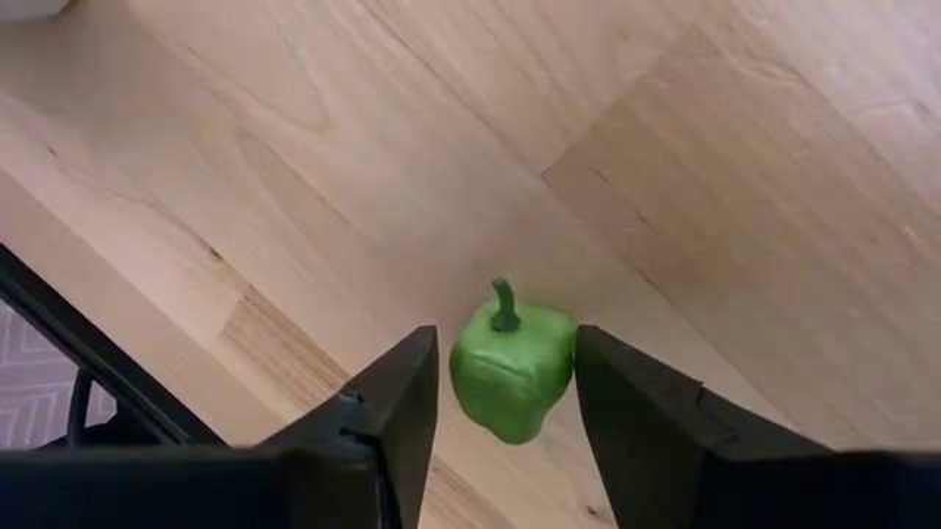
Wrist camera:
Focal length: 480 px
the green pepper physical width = 26 millimeters.
